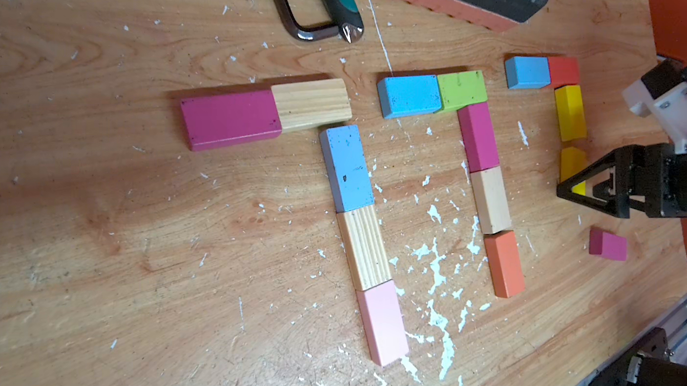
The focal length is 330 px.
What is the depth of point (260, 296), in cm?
23.4
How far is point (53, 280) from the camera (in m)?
0.18
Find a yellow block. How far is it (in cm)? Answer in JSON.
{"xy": [569, 101], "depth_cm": 39.4}
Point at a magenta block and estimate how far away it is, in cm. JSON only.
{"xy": [227, 119], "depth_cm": 21.4}
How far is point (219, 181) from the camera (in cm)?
22.4
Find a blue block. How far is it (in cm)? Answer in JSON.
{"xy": [351, 186], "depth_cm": 25.4}
